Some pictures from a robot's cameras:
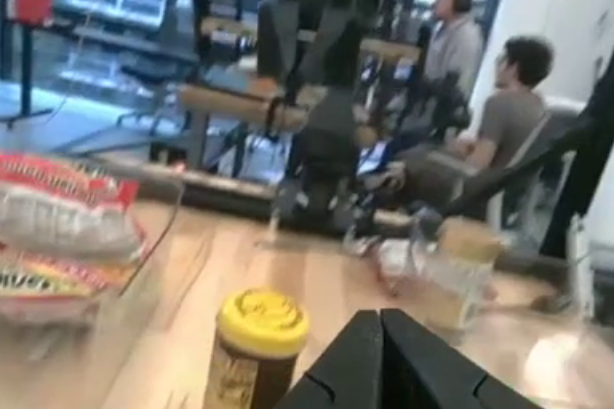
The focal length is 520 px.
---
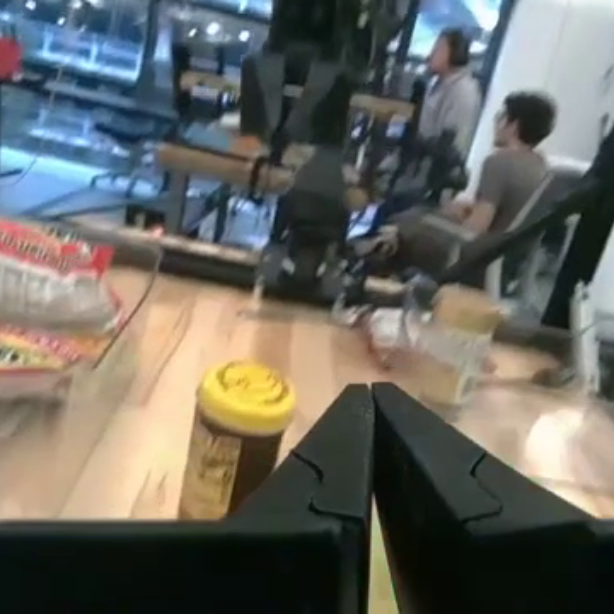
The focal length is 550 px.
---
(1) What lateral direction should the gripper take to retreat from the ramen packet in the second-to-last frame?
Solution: Right.
